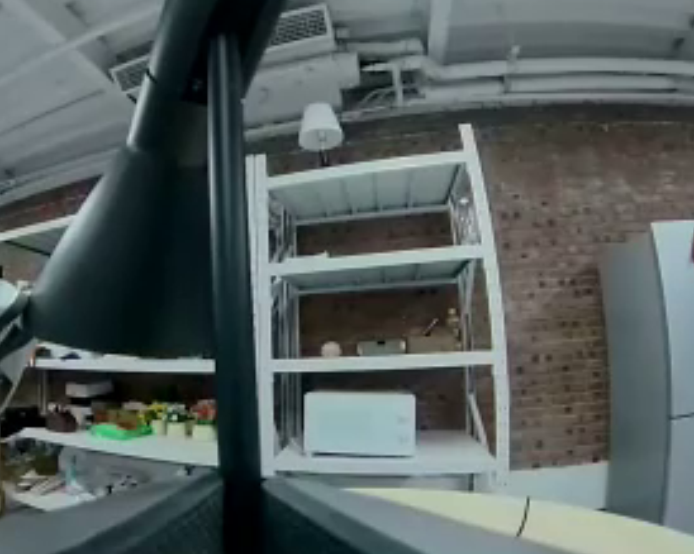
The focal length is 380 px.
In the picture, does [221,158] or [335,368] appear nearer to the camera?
[221,158]

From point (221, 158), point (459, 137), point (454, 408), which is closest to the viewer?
point (221, 158)

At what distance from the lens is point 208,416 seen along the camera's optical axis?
1739 mm

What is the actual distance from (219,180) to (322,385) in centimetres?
208.9

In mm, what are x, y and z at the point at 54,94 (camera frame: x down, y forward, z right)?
(-1287, 1946, -1884)

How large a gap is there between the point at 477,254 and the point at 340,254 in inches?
35.95

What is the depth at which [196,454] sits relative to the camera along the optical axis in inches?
59.28

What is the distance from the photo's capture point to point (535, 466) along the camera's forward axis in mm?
1921

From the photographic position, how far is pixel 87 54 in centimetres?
159.1

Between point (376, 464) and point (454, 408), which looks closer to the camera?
point (376, 464)

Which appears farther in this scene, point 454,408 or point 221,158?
point 454,408

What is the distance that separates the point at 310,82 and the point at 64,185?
216.7cm

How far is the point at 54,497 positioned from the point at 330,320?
2.04m

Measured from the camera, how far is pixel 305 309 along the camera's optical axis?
7.224 ft

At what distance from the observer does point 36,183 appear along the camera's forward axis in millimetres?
2473

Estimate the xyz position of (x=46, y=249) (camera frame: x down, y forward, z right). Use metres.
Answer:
(-0.219, 2.089, -2.026)

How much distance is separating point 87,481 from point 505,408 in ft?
7.80

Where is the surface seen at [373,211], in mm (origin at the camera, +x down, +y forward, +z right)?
(-373, 2202, 156)

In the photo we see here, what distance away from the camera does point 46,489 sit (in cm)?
170.0

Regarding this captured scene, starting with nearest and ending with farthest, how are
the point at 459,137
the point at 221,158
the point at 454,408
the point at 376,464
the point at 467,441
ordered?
1. the point at 221,158
2. the point at 376,464
3. the point at 467,441
4. the point at 454,408
5. the point at 459,137

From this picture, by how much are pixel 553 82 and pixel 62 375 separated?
3.69m

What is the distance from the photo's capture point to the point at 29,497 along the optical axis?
1599 millimetres

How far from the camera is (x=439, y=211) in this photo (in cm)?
219.8
